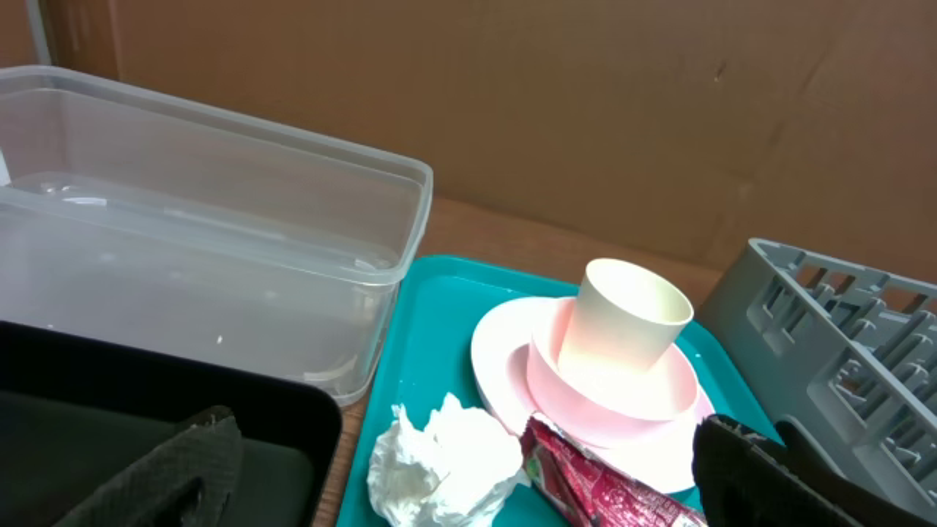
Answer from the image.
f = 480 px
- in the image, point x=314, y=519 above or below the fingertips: below
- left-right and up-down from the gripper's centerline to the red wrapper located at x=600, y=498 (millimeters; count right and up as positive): 68, -142
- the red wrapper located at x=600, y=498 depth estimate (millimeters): 243
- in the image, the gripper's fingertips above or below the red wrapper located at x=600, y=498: above
